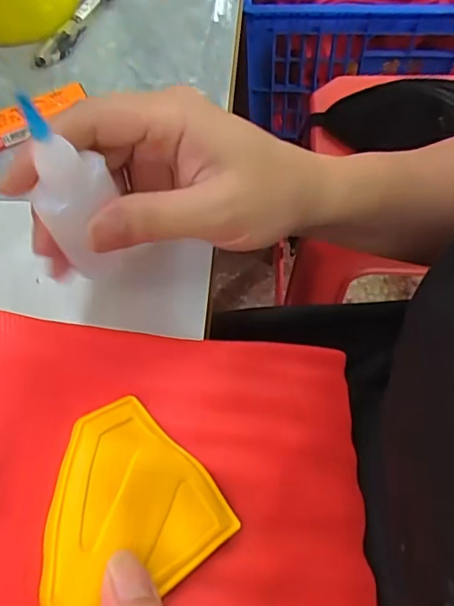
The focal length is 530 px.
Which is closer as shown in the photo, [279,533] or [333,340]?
[279,533]

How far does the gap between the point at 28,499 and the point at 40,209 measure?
4.02 inches

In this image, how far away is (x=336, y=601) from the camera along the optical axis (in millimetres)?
221

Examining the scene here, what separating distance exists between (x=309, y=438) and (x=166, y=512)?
0.087 m

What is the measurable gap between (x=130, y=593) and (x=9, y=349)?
0.311 ft

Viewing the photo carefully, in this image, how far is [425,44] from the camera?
3.178 ft

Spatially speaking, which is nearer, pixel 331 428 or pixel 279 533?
pixel 279 533

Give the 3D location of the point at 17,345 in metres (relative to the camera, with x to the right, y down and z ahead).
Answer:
(-0.079, 0.016, 0.199)

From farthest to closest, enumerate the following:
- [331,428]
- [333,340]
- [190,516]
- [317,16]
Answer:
[317,16], [333,340], [331,428], [190,516]

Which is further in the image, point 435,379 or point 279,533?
point 279,533

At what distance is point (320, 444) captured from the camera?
10.17 inches

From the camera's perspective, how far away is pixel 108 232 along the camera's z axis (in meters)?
0.199

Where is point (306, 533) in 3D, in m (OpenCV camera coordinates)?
(0.035, 0.102, 0.233)

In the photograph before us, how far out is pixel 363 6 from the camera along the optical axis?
92.1 centimetres

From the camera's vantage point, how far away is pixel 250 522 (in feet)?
0.723

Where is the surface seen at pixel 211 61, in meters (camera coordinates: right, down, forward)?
(-0.010, -0.162, 0.353)

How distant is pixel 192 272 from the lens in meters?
0.269

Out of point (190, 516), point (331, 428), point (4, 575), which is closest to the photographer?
point (4, 575)

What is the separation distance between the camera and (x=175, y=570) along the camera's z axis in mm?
189

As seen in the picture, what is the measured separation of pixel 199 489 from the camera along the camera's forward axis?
21.0cm

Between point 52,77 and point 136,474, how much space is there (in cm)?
28.3

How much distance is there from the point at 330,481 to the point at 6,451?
14.8cm

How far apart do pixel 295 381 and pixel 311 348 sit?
2.5cm
